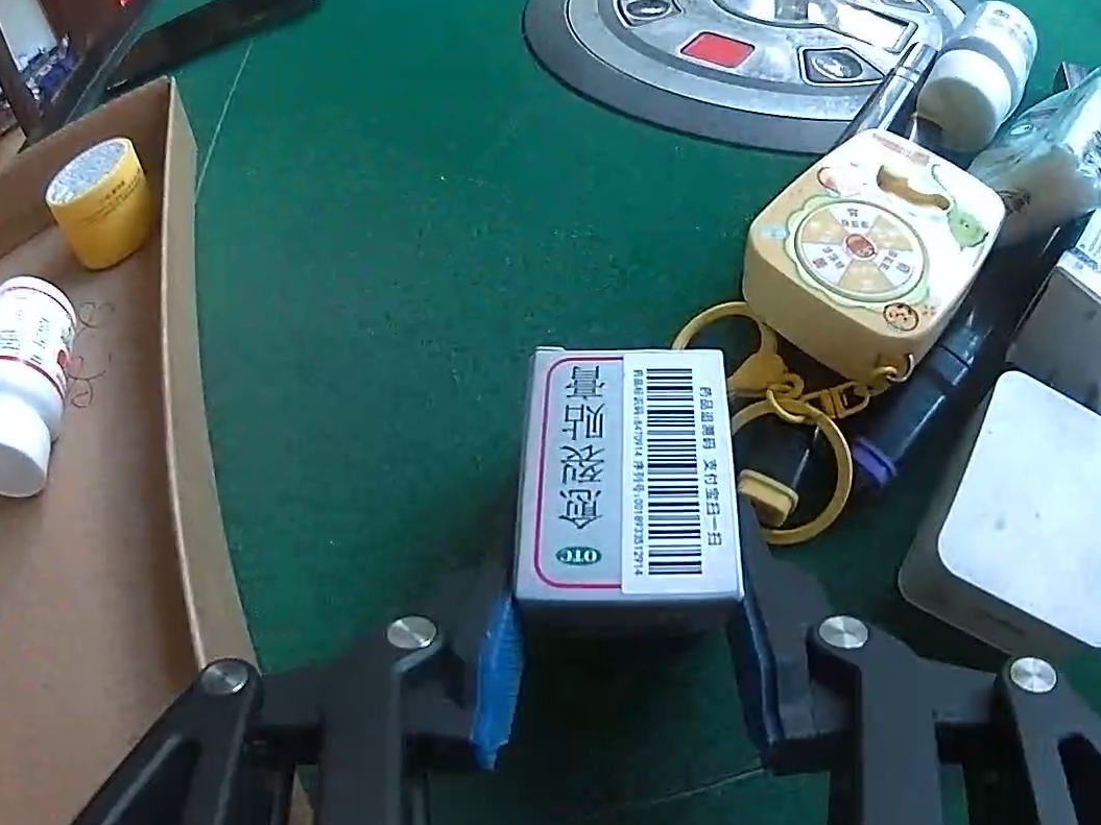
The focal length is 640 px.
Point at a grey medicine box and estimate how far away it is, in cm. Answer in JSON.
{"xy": [629, 472], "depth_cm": 9.4}
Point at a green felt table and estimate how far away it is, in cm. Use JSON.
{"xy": [384, 263], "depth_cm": 17.8}
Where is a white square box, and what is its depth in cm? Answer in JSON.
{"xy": [1036, 509], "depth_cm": 10.1}
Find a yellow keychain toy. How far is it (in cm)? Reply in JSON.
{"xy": [875, 252], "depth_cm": 12.6}
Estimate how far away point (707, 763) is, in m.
0.10
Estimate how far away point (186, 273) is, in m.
0.16
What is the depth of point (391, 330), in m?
0.16
